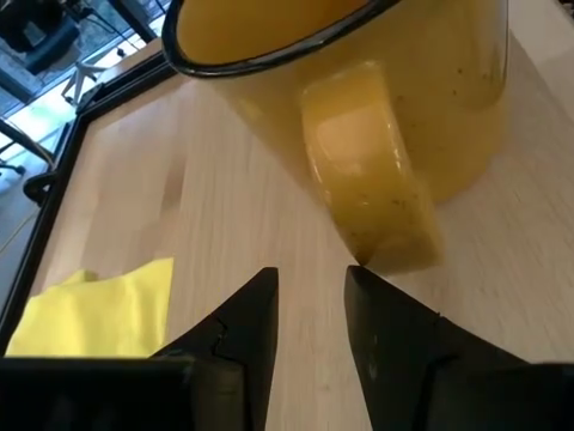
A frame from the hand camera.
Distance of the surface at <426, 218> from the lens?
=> 9.9 cm.
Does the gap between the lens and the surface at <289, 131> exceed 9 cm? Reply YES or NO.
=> YES.
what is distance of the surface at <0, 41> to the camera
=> 320.0 cm.
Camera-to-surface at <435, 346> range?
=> 6.3 cm.
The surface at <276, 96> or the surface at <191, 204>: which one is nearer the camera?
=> The surface at <276, 96>.
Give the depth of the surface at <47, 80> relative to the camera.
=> 352.1 cm.
